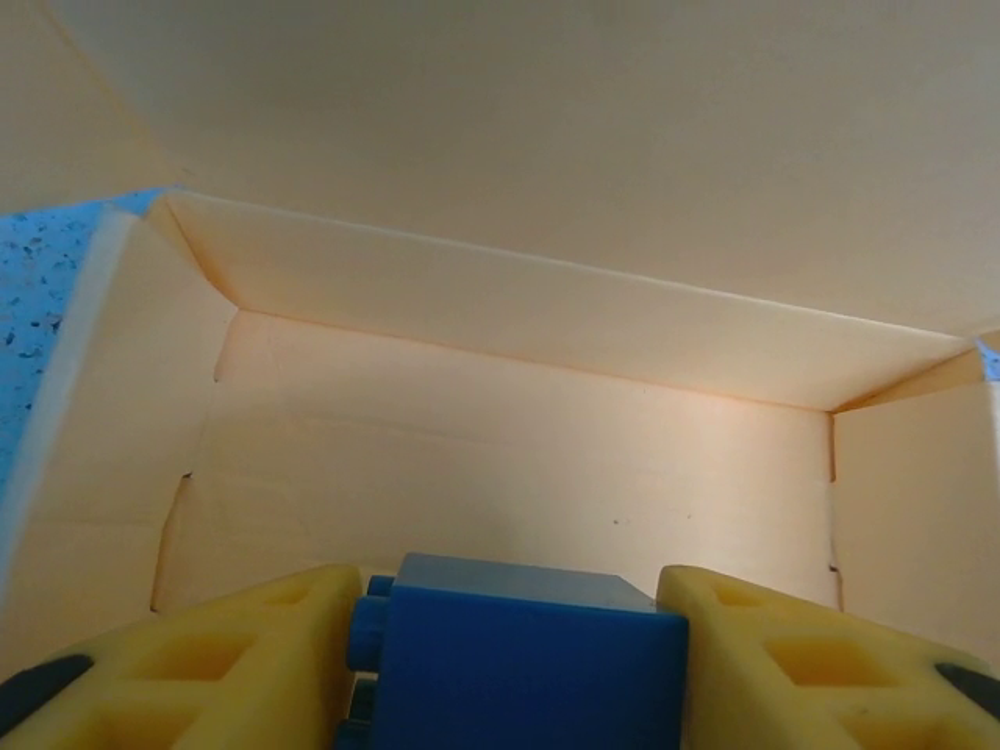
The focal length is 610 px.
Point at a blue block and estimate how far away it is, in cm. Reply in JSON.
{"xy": [505, 657], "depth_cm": 7.3}
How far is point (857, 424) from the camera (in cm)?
13.9
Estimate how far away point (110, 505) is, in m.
0.098
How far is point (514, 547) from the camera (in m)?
0.130
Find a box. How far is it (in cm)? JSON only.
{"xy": [564, 285], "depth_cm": 10.7}
